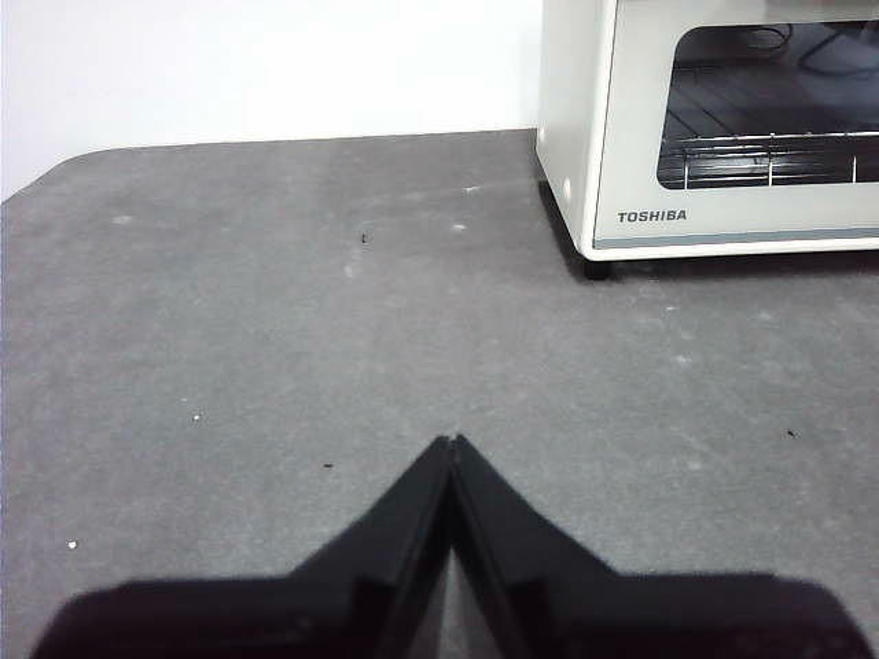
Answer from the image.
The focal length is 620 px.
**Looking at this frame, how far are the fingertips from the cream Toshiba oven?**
305 millimetres

